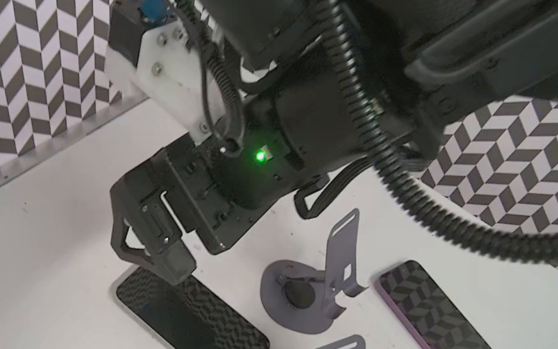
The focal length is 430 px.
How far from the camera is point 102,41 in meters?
0.523

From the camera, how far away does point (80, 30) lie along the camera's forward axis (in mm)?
484

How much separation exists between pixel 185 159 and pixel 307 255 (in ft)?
0.934

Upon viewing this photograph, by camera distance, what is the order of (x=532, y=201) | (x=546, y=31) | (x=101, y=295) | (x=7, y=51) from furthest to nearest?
(x=532, y=201)
(x=7, y=51)
(x=101, y=295)
(x=546, y=31)

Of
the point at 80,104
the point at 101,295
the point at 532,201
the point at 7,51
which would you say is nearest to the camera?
the point at 101,295

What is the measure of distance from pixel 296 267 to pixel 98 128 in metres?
0.292

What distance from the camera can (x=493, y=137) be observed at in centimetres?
67.2

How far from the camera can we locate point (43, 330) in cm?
33.1

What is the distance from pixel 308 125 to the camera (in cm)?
21.2

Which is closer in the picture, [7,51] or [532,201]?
[7,51]

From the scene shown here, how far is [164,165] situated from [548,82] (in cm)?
16.8

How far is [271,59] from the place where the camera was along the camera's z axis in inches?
7.89

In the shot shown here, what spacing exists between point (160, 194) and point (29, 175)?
0.916 feet

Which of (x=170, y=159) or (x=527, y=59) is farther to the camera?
(x=170, y=159)

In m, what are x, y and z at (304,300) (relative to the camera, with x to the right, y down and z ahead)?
(0.026, 0.125, 0.450)

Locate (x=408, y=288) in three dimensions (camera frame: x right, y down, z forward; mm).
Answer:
(141, 122, 503)

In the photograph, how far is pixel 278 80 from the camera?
220 millimetres

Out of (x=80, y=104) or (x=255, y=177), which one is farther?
(x=80, y=104)

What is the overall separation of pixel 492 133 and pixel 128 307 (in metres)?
0.540

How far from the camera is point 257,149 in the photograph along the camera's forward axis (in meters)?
0.231

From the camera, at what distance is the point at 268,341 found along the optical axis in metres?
0.398

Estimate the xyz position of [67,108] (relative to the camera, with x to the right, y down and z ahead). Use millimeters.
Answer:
(-261, -76, 517)

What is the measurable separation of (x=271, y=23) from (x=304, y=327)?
31.7 cm
